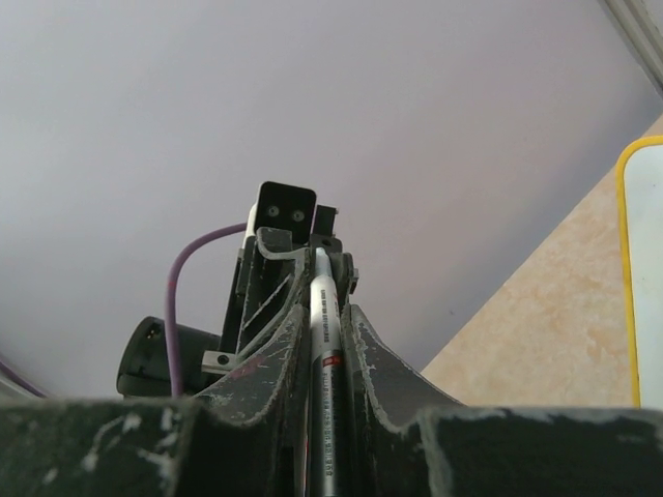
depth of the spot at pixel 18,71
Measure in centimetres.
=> Somewhere near 56.1 centimetres.
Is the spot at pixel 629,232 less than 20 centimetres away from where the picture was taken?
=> No.
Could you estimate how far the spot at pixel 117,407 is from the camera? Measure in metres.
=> It's roughly 0.033 metres from the lens.
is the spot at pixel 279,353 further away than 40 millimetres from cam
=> Yes.
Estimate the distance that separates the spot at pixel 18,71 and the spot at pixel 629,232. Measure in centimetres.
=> Best guess: 68.1 centimetres.
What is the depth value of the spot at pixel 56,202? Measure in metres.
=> Approximately 0.603 metres.
